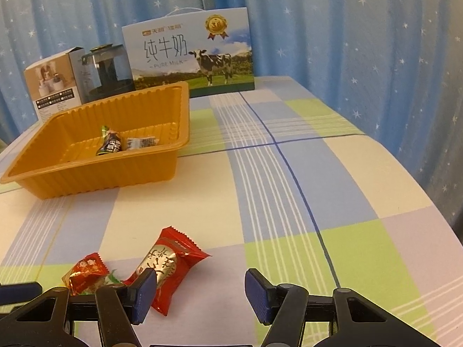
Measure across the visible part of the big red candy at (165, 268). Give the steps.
Actual span ≈ 3.5 cm
Opposite edges: (146, 254), (182, 281)
Span in the image = √((182 − 146)² + (281 − 254)²) = 45 px
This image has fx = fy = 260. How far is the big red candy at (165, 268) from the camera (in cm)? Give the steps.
Depth = focal length × actual span / span in the image = 260 × 3.5 / 45 = 20.2 cm
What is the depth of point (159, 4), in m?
0.659
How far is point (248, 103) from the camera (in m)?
0.496
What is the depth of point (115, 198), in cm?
32.0
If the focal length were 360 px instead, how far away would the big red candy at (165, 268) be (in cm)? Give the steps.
Depth = focal length × actual span / span in the image = 360 × 3.5 / 45 = 28.0 cm
